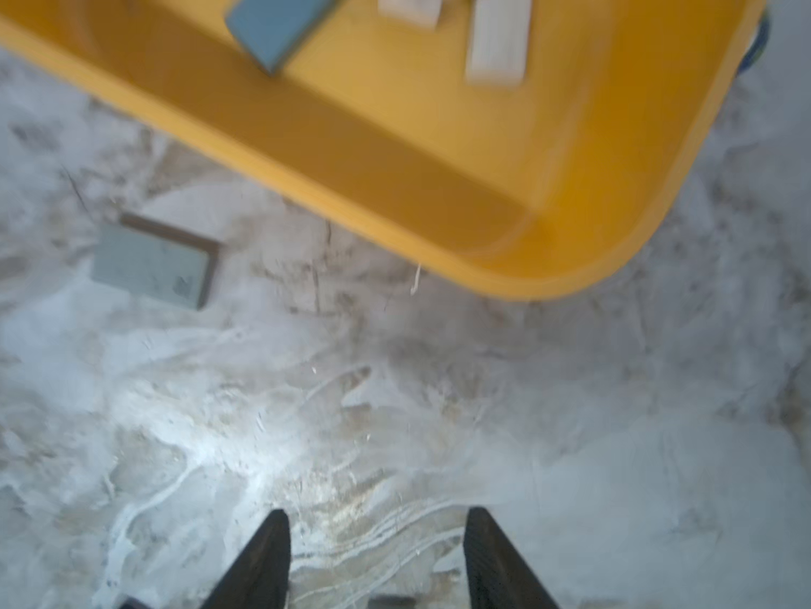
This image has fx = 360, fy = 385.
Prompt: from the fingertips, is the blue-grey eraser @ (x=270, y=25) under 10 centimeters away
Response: nope

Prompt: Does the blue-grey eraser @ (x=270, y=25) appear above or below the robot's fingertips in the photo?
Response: above

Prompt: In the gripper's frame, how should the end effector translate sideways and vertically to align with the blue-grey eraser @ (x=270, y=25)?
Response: left by 4.5 centimeters, up by 12.1 centimeters

